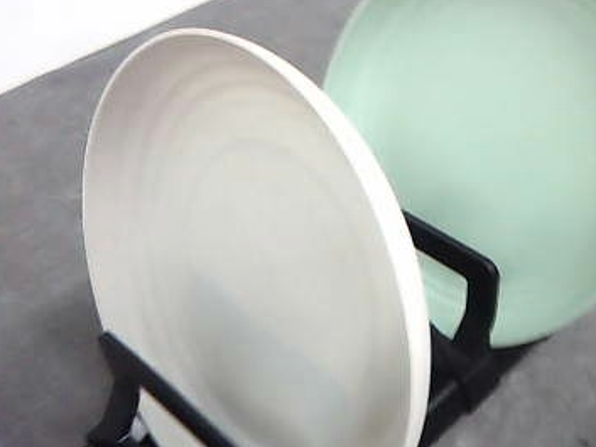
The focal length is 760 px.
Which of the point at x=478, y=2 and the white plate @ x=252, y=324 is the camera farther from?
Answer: The point at x=478, y=2.
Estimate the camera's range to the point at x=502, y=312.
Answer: Approx. 15 inches.
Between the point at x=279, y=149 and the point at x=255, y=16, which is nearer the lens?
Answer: The point at x=279, y=149.
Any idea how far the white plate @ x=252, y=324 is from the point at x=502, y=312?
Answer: Approx. 5 inches.
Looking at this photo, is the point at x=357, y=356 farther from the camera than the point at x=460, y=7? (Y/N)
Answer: N.
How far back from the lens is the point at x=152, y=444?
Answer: Approx. 15 inches.
